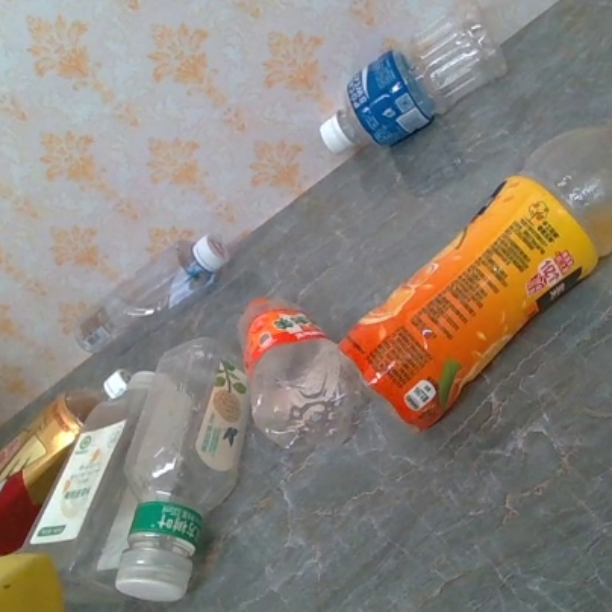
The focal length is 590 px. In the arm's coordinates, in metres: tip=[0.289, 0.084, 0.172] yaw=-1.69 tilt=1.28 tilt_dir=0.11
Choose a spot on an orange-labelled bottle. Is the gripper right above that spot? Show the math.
Orange-labelled bottle: pixel (476, 303)
Spot straight below the gripper: below the image
Error right in the image ≈ -0.010 m
Error up in the image ≈ 0.169 m
Image right, in the arm's axes = (cos(yaw), sin(yaw)) = (cos(-1.69), sin(-1.69)) = (-0.119, -0.993)
Image up, in the arm's axes = (-sin(yaw), cos(yaw)) = (0.993, -0.119)
Move = error right × image right + error up × image up = -0.010 × (-0.119, -0.993) + 0.169 × (0.993, -0.119) = (0.169, -0.010) m
New position = tip + move = (0.289, 0.084) + (0.169, -0.010) = (0.458, 0.074) m
Distance to move = √(0.169² + (-0.010)²) = 0.169 m
Lined up (within 0.02 m)? 0.169 ≥ 0.02, so no
